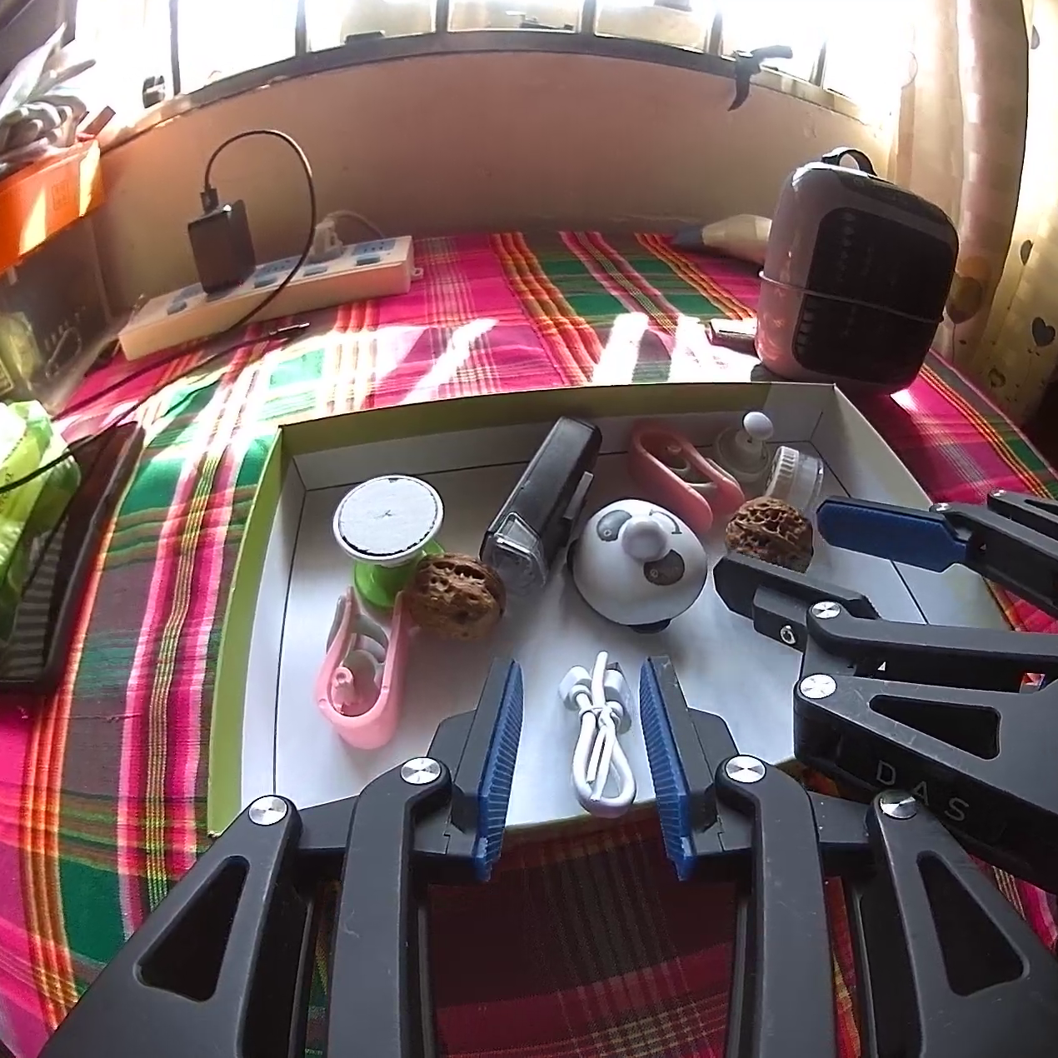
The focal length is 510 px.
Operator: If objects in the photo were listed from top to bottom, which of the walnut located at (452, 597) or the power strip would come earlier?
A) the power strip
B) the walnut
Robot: A)
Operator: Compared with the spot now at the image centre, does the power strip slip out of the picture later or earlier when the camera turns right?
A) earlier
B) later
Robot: A)
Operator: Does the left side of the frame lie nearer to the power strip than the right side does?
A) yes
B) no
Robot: A)
